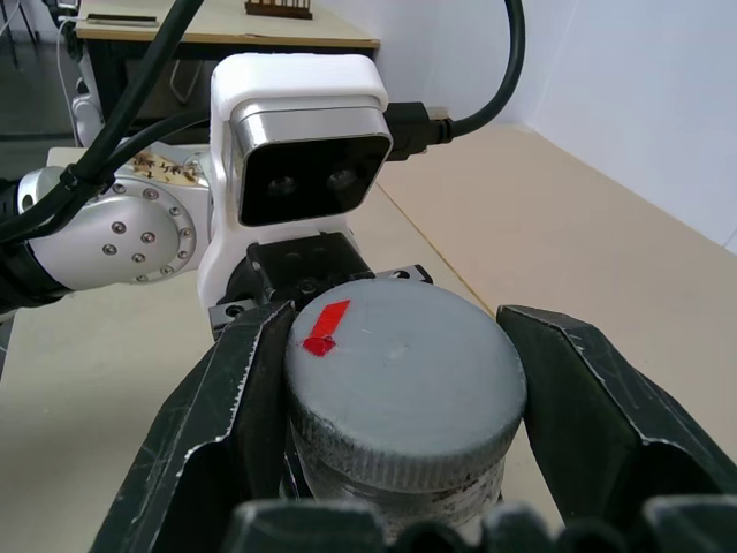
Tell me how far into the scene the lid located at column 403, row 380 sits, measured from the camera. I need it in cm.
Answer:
8.2 cm
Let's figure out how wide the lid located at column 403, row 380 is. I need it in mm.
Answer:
43 mm
